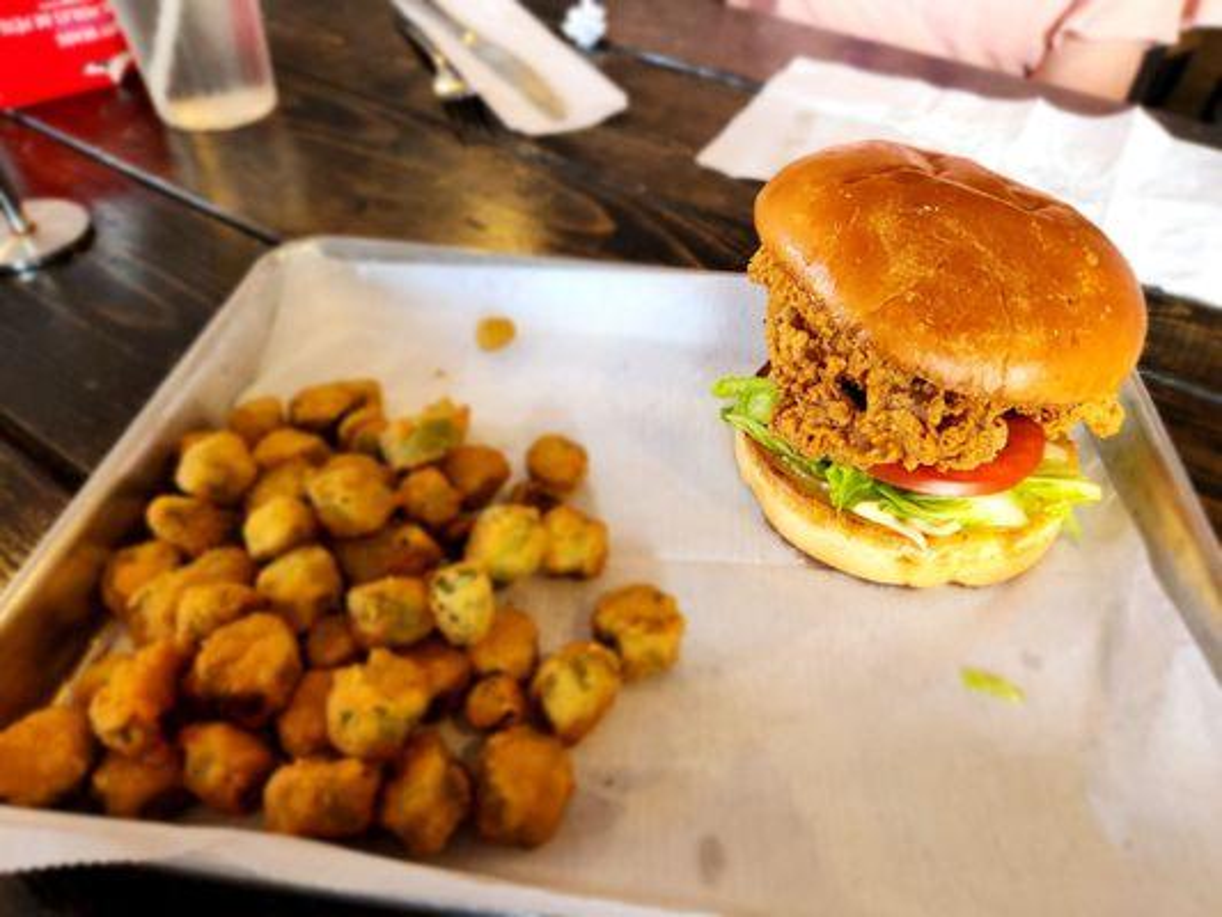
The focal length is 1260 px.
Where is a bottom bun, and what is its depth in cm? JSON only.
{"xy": [883, 542], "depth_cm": 36.4}
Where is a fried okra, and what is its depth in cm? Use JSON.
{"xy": [425, 796], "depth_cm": 30.3}
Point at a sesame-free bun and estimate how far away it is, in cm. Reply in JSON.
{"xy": [957, 271], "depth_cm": 33.5}
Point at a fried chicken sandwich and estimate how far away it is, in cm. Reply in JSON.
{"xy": [927, 363], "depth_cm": 33.7}
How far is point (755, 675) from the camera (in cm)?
35.3
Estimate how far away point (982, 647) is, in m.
0.36
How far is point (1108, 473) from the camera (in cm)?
40.0
